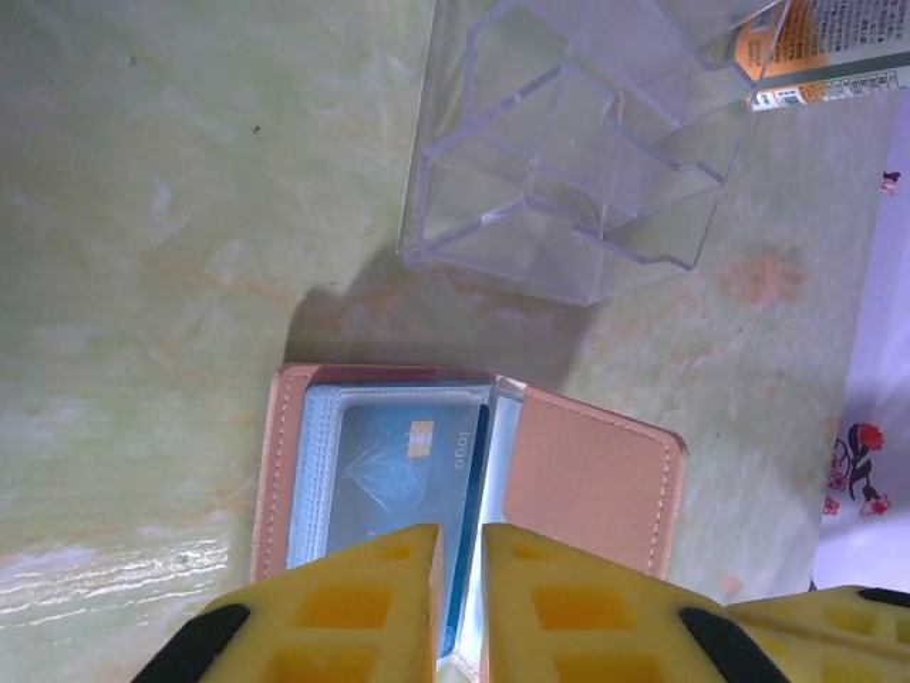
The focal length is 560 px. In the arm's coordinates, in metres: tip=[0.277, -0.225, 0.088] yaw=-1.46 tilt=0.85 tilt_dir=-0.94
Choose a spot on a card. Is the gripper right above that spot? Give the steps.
Card: at (405, 461)
Spot straight below the gripper: (272, 427)
Error right in the picture ≈ 0.034 m
Error up in the picture ≈ -0.013 m
Picture right, in the arm's axes = (cos(yaw), sin(yaw)) = (cos(-1.46), sin(-1.46)) = (0.111, -0.994)
Picture up, in the arm's axes = (-sin(yaw), cos(yaw)) = (0.994, 0.111)
Move = error right * picture right + error up * picture up = 0.034 * (0.111, -0.994) + (-0.013) * (0.994, 0.111) = (-0.009, -0.035) m
New position = tip + move = (0.277, -0.225) + (-0.009, -0.035) = (0.268, -0.260) m
Length of the move = sqrt((-0.009)^2 + (-0.035)^2) = 0.036 m
Lined up (within 0.02 m)? 0.036 >= 0.02, so no
